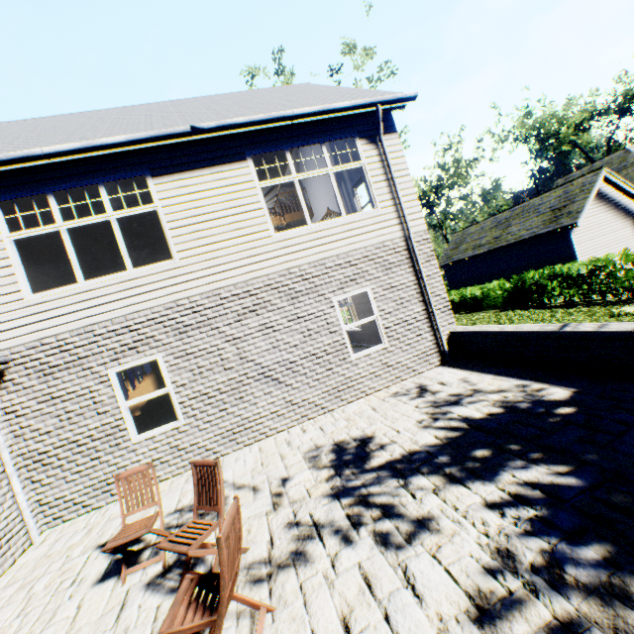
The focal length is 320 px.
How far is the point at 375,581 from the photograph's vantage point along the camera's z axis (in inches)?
112

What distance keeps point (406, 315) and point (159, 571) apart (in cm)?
680

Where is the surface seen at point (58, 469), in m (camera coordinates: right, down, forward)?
(-5.01, 2.95, 6.15)

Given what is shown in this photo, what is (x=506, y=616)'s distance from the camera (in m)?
2.25

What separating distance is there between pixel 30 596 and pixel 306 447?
422 cm

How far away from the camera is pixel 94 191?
7.60m

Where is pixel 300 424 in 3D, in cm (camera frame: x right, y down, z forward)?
(-38, 249, 733)

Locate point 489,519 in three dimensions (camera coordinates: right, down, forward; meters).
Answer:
(1.69, 1.98, 3.11)

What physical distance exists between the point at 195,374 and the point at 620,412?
709 cm

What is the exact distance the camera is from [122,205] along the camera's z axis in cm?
866

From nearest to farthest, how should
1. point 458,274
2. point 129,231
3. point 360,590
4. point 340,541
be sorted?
point 360,590 → point 340,541 → point 129,231 → point 458,274

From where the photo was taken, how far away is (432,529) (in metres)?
3.21

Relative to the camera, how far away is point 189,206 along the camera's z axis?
6.96 meters

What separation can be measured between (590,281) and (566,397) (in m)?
11.4

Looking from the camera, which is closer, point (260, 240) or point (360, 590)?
point (360, 590)

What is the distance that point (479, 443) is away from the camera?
4.39 meters

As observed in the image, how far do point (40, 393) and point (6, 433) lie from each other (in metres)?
0.84

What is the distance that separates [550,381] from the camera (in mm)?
5516

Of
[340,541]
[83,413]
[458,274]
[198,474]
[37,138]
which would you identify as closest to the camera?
[340,541]

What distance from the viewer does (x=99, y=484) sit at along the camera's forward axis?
20.7 ft

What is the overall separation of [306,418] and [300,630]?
189 inches

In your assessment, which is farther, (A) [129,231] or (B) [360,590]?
(A) [129,231]

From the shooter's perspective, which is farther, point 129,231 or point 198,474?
point 129,231
